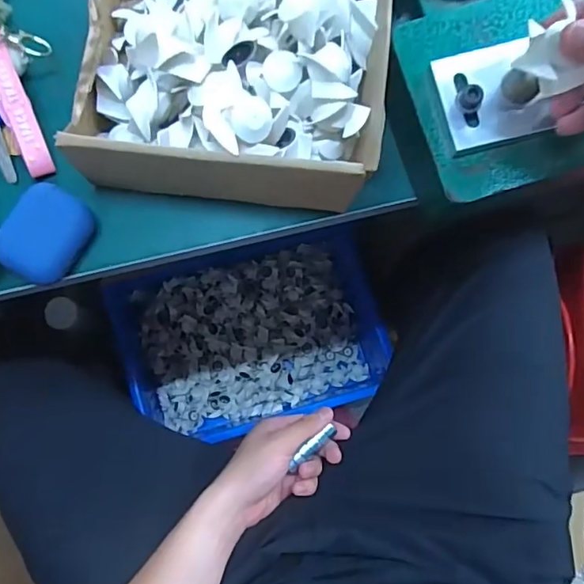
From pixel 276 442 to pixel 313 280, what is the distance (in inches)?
24.04

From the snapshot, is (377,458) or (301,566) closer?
(301,566)

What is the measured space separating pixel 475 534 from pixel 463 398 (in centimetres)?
12.3

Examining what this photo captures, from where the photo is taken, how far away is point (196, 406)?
0.990 m

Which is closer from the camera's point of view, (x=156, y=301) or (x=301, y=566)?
(x=301, y=566)

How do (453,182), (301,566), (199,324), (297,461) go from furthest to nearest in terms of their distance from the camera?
(199,324), (297,461), (301,566), (453,182)

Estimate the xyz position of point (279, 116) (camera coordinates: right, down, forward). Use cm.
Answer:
(-0.9, -10.1, 31.2)

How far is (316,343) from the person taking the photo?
1.044 m

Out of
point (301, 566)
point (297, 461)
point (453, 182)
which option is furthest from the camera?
point (297, 461)

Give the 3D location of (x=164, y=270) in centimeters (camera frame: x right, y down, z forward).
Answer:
(-25.8, -3.9, 102.0)

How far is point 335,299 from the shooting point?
1067 millimetres

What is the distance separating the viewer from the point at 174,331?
3.295ft

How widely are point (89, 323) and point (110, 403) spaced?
0.424 m

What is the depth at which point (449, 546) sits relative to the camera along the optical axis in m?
0.444

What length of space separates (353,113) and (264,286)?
71.1 cm

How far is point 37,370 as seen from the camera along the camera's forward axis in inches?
21.43

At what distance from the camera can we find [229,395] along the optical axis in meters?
0.998

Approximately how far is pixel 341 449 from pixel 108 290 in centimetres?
57.5

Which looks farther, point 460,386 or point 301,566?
point 460,386

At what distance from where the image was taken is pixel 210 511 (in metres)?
0.439

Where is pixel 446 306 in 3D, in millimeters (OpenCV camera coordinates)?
(158, 18, 551)

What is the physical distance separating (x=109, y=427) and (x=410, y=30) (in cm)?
46.7

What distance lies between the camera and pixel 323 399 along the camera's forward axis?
1.048 metres
